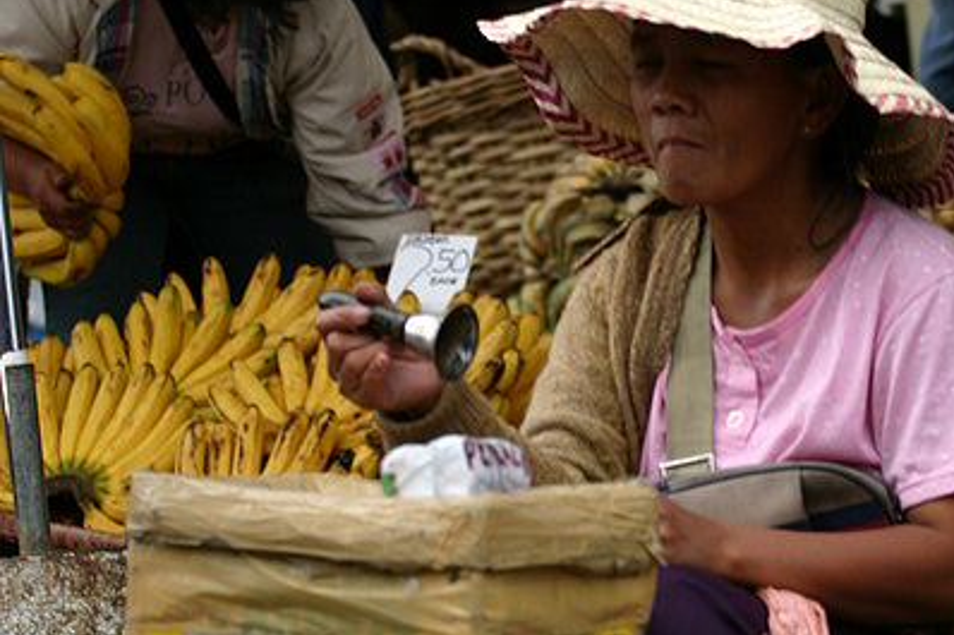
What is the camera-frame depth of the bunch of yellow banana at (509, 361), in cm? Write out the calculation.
Edges: (509, 300), (509, 427)
Actual size parallel to the image plane ≈ 23.4 cm
Size in the image = 427 − 300 = 127 px
Focal length ≈ 3080 px
Distance from the camera = focal length × actual size ÷ size in the image = 3080 × 23.4 ÷ 127 = 567.5 cm
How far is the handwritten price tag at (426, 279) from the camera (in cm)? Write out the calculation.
Edges: (388, 275), (470, 275)
Actual size parallel to the image plane ≈ 13.5 cm
Size in the image = 470 − 388 = 82 px
Distance from the camera = focal length × actual size ÷ size in the image = 3080 × 13.5 ÷ 82 = 507.1 cm
